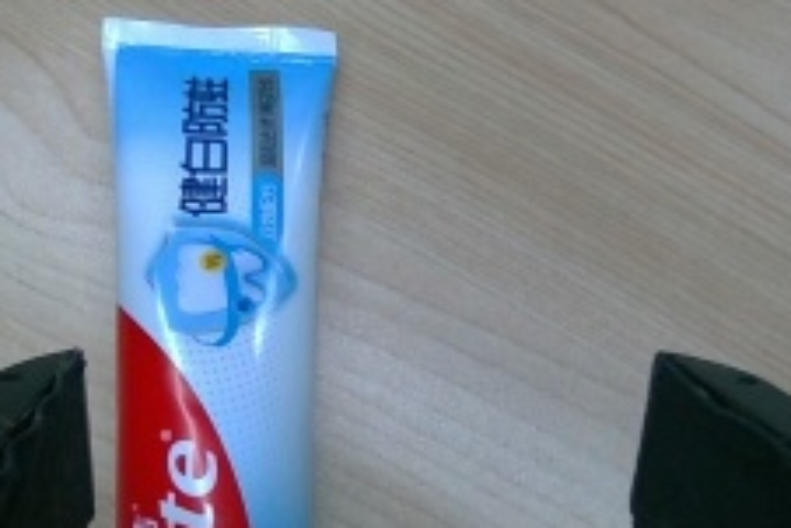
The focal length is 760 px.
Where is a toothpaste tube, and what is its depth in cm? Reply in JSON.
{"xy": [218, 89], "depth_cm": 18.4}
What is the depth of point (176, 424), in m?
0.15
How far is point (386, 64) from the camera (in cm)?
20.2
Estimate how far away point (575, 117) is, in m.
0.20
